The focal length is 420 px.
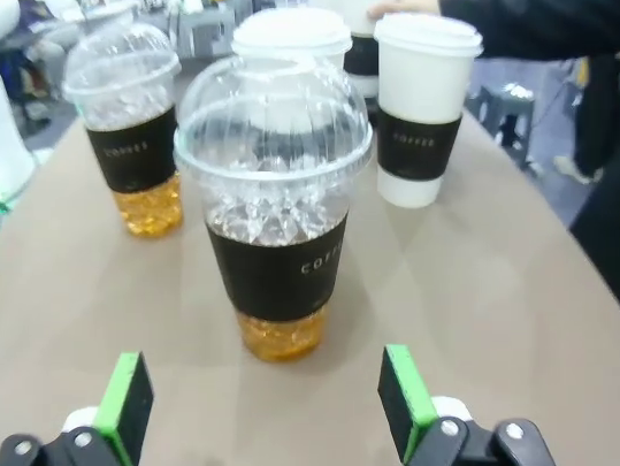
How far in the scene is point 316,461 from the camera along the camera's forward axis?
0.208 metres

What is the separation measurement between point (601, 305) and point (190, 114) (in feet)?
1.103

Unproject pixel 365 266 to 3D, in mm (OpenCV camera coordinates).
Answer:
(44, 26, 329)

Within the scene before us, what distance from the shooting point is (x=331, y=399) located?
0.240 metres

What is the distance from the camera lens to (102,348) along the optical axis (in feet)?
0.865

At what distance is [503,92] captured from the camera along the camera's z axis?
198.3 centimetres

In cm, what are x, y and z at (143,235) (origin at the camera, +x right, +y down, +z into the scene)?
(-14.9, 0.2, 35.4)

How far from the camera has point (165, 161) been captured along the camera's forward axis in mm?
316

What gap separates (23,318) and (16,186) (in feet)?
1.711

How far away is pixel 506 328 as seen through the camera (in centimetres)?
27.7

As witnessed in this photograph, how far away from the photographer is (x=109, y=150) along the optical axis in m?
0.286

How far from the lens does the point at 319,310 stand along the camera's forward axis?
234mm

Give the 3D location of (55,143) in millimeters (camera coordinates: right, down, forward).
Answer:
(-1729, -608, 2431)

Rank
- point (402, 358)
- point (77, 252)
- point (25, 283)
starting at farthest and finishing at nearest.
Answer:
point (77, 252)
point (25, 283)
point (402, 358)

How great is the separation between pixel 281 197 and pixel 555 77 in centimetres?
455.6

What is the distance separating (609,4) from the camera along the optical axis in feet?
1.100

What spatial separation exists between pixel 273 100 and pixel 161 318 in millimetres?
196

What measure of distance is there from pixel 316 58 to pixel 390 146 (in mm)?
121

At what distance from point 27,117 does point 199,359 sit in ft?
11.048

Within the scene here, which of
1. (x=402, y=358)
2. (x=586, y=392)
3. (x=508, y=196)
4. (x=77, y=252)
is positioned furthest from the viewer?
(x=508, y=196)

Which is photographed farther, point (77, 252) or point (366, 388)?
point (77, 252)

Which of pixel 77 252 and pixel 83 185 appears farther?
pixel 83 185
